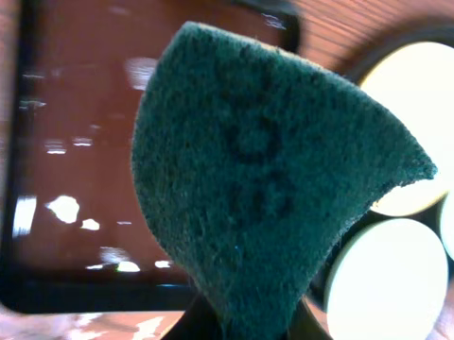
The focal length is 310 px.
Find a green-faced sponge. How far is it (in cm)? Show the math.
Position in the image: (265, 179)
Edge pixels: (152, 76), (331, 246)
Apparent size = √((331 - 152)² + (246 - 76)²) = 247 px
Actual size ≈ 5.5 cm
Depth = focal length · actual size / apparent size = 310 · 5.5 / 247 = 6.9 cm
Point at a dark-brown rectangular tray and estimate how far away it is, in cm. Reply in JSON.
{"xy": [77, 142], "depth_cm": 23.9}
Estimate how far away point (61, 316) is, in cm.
27.9
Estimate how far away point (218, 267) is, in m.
0.066
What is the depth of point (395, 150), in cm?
6.6
